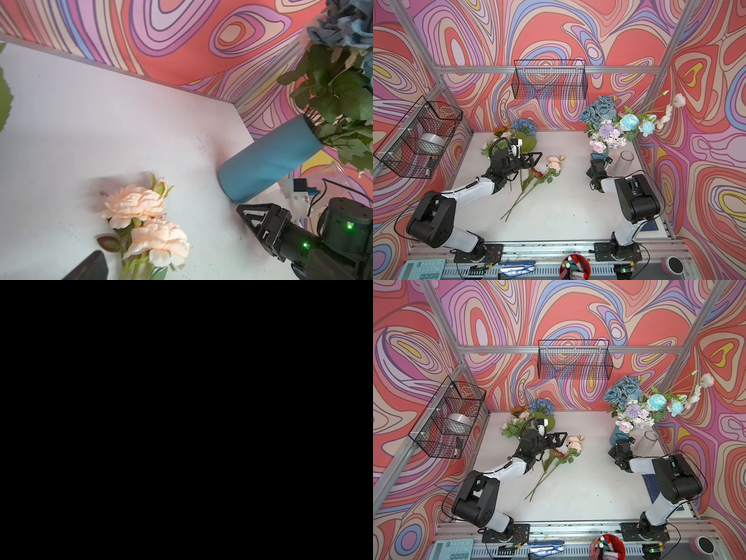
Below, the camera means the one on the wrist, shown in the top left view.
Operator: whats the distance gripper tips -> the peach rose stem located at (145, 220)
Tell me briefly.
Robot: About 16.5 cm.
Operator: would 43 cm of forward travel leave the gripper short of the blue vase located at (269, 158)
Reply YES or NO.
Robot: NO.
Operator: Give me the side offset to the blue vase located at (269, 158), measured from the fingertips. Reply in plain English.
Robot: For the blue vase located at (269, 158): 12.4 cm to the right.
